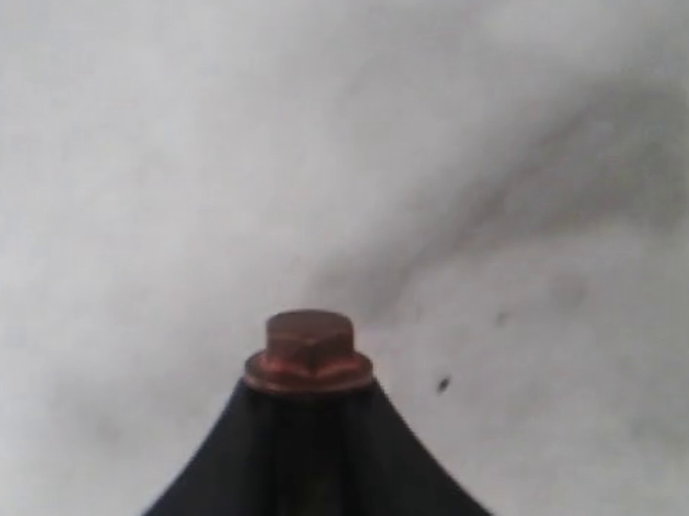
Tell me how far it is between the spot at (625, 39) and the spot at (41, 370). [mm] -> 125 mm
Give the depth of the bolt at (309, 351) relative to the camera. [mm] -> 102 mm
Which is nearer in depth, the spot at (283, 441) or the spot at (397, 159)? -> the spot at (283, 441)
